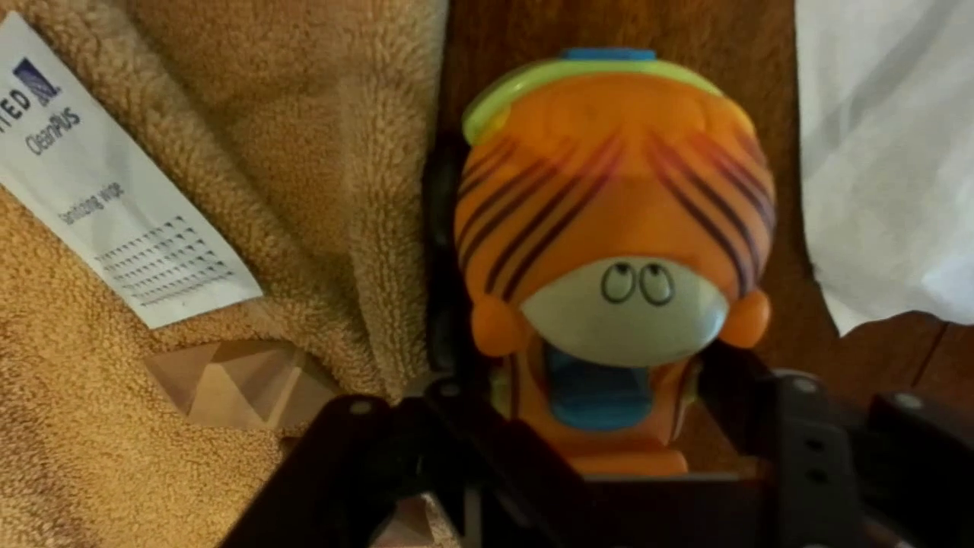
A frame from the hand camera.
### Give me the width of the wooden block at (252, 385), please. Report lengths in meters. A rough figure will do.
0.03 meters

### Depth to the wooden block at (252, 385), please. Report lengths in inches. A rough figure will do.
7 inches

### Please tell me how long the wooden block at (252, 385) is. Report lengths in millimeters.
58 millimeters

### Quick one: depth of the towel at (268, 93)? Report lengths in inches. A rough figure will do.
6 inches

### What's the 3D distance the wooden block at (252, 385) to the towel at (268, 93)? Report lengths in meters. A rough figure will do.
0.08 meters

